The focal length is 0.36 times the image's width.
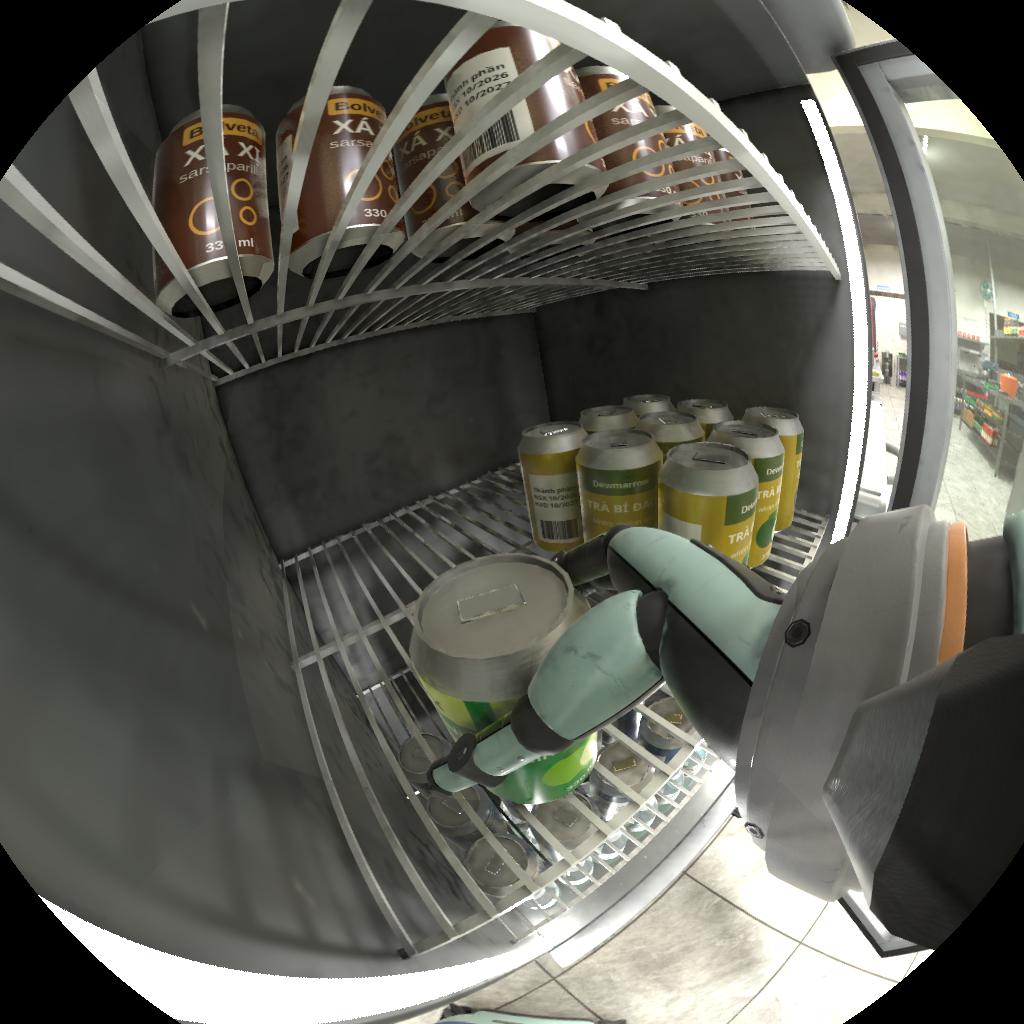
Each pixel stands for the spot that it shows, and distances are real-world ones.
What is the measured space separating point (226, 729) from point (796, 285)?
534 millimetres

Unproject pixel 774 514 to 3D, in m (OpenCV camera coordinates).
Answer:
(0.207, 0.002, 0.239)

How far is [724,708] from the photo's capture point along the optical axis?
0.047 metres

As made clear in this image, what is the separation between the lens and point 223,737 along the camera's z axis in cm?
9.4

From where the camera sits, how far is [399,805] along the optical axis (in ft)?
1.005

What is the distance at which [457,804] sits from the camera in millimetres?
272

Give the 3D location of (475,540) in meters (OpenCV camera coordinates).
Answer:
(-0.040, 0.031, 0.400)

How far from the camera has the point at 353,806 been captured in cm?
18.2

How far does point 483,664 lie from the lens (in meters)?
0.097

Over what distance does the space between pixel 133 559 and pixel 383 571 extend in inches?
18.34

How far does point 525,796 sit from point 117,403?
0.844 ft

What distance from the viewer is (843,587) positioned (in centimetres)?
3.1

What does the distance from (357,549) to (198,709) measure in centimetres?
43.4

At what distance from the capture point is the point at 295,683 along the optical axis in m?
0.242

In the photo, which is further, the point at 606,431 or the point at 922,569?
the point at 606,431

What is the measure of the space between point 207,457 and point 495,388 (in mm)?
436

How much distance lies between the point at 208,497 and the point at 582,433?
31.2 cm

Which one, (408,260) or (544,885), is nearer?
(544,885)

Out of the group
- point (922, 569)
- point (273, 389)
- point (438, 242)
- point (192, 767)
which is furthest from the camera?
point (273, 389)

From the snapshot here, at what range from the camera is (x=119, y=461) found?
0.290 feet

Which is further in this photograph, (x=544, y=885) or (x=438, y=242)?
(x=438, y=242)

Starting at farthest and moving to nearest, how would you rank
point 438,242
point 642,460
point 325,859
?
point 642,460
point 438,242
point 325,859

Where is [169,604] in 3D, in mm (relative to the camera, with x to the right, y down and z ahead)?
(-143, 39, 102)
